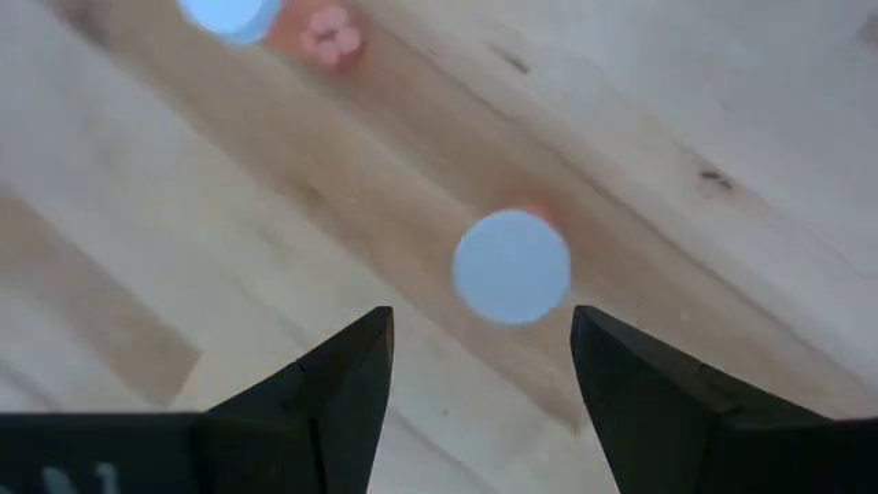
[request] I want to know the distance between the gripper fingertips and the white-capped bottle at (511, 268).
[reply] It's 1.5 cm.
